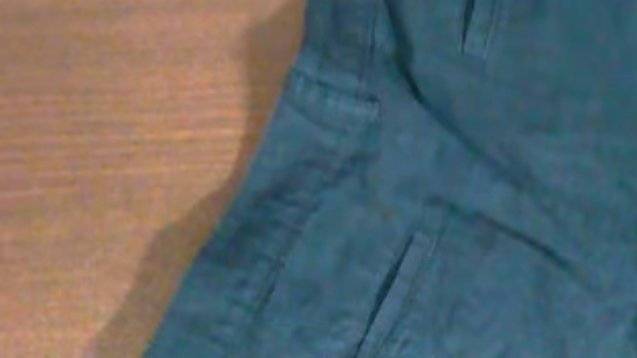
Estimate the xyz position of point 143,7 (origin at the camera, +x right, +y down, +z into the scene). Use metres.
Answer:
(-0.095, -0.094, 0.385)

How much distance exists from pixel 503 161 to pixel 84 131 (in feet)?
0.76

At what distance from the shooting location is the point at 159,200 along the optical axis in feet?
1.21

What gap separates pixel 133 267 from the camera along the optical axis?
14.41 inches

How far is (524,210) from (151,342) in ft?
0.69

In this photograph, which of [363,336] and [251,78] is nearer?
[363,336]

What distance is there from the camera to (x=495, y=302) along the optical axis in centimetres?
35.4

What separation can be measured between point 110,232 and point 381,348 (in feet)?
0.52

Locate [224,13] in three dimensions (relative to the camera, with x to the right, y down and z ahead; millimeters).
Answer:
(-50, -91, 382)

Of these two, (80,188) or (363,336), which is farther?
(80,188)

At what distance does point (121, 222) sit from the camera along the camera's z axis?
1.212ft

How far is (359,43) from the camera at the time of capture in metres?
0.38

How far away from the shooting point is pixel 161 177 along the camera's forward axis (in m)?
0.37

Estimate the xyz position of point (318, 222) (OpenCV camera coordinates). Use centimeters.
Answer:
(0.1, 2.4, 35.5)

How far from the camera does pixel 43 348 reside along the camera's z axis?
362 mm

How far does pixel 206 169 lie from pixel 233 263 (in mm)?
58

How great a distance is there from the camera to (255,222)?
35.3 cm

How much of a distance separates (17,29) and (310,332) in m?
0.23

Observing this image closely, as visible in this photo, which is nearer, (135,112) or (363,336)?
(363,336)

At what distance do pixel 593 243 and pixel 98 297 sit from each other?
273 mm

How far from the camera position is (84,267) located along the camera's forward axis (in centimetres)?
36.7
